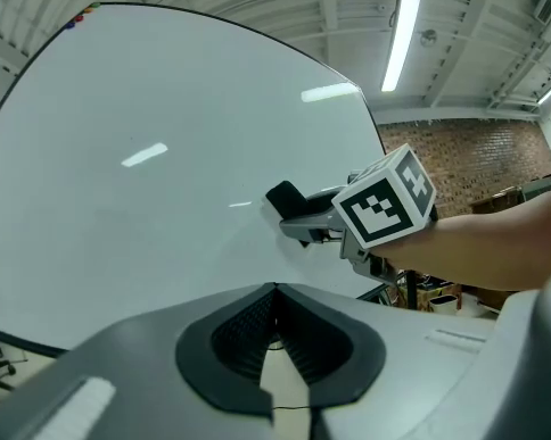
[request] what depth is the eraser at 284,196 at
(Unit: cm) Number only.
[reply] 27.3
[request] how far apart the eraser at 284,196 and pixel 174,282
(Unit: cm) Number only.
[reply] 20.9
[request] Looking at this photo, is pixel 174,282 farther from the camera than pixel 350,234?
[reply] Yes.
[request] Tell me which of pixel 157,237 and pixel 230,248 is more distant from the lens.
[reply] pixel 230,248
